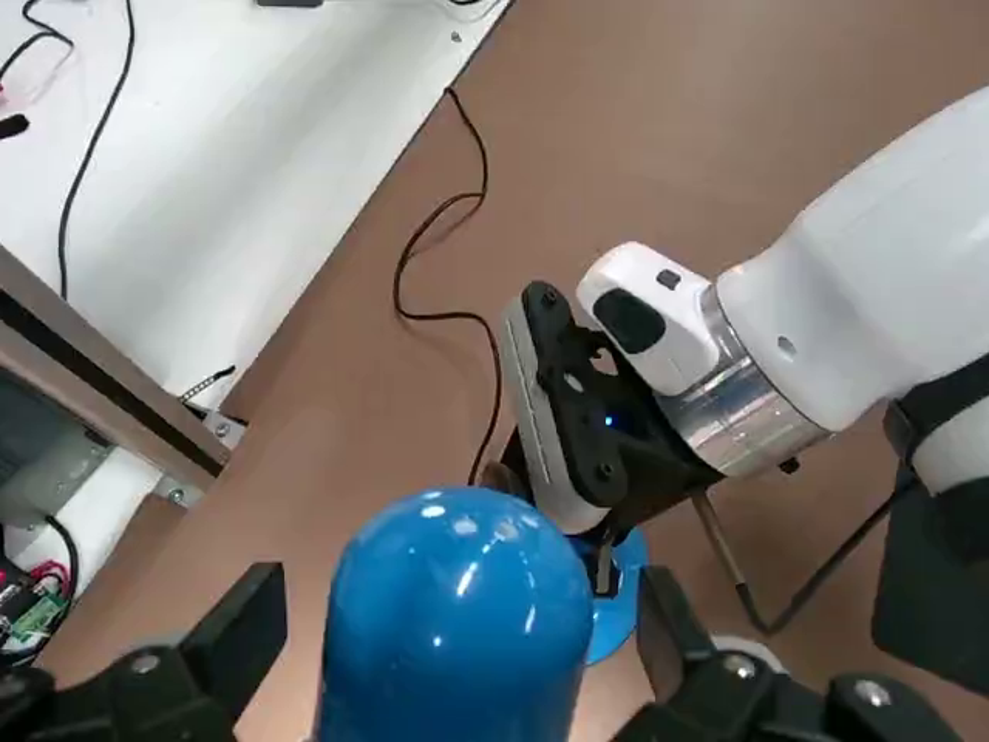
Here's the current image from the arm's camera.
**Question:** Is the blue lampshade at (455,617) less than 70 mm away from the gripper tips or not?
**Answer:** yes

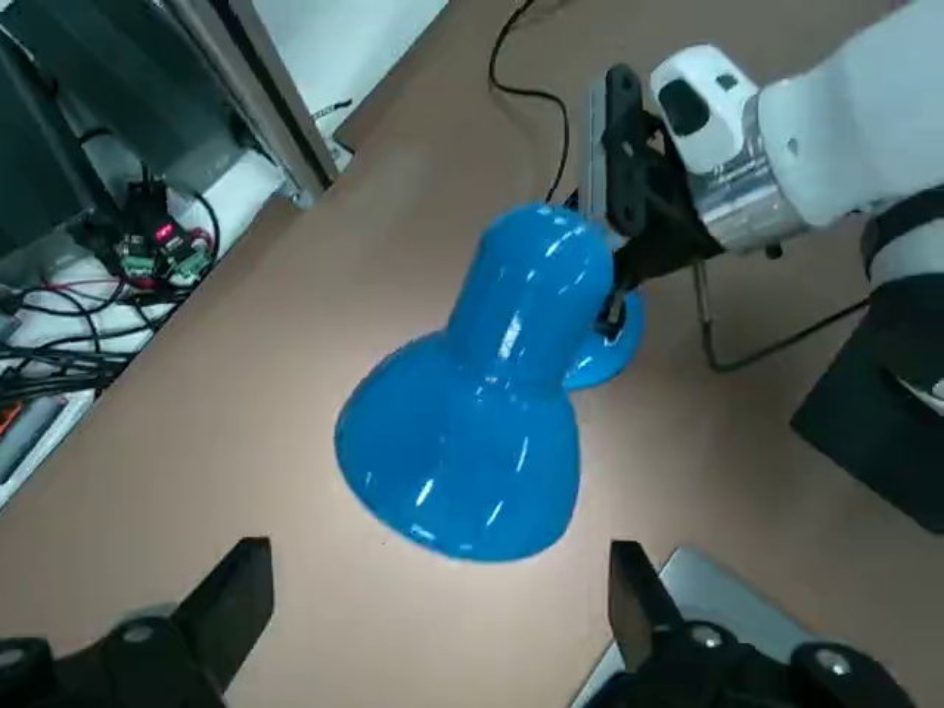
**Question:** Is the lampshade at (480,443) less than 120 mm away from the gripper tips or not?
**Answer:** yes

